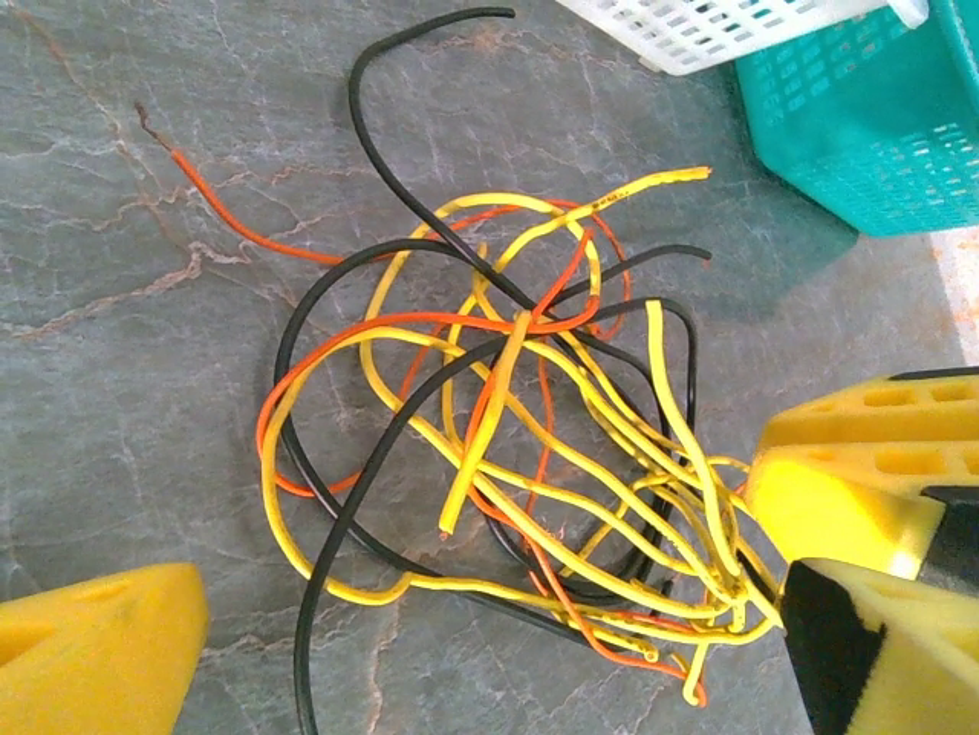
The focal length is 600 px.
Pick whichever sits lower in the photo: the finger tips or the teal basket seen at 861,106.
The finger tips.
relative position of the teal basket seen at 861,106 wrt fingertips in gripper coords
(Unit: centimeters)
18.5 centimeters right / 6.0 centimeters up / 26.0 centimeters forward.
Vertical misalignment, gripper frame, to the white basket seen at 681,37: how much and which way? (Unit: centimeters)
9.0 centimeters up.
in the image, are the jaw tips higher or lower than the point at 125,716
Higher.
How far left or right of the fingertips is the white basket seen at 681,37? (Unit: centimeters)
8.8 centimeters right.
